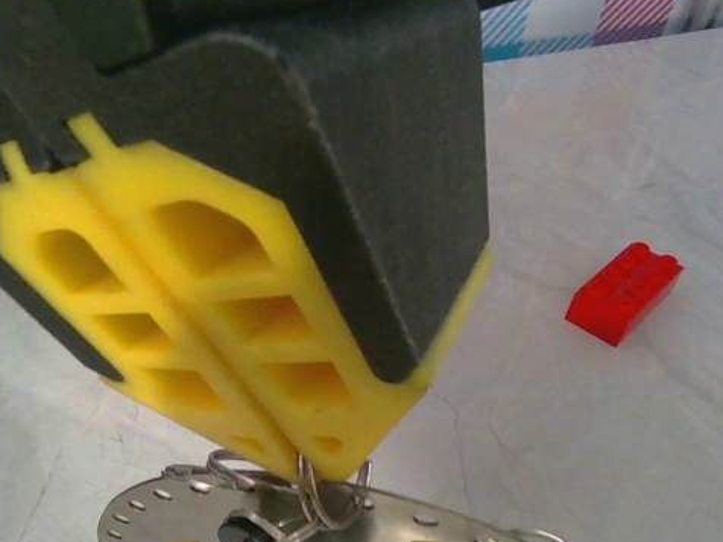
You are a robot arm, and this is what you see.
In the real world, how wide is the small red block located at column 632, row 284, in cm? 3.3 centimetres
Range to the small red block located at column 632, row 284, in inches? 12.7 inches
